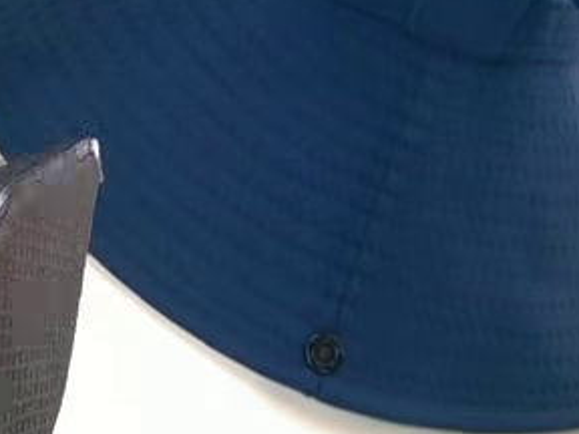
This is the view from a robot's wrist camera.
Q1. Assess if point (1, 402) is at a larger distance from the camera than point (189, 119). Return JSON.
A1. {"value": false}

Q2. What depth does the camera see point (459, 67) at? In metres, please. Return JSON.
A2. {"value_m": 0.193}

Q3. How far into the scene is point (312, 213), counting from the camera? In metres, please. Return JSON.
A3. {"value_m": 0.187}

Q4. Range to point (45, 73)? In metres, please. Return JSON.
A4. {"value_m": 0.179}

